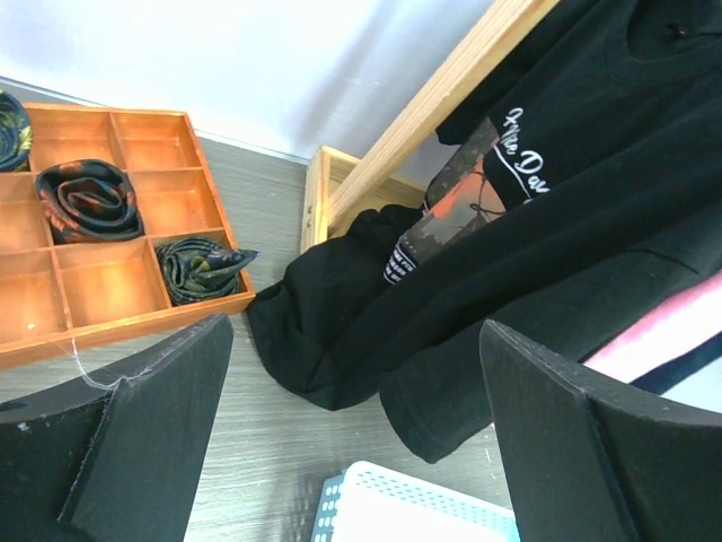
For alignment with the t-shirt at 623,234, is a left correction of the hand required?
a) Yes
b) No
b
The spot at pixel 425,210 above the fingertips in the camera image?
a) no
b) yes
b
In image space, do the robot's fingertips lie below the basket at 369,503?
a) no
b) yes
a
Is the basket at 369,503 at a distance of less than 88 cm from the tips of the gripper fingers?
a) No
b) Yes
b
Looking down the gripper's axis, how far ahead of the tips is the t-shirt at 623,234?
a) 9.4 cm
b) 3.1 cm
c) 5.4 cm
a
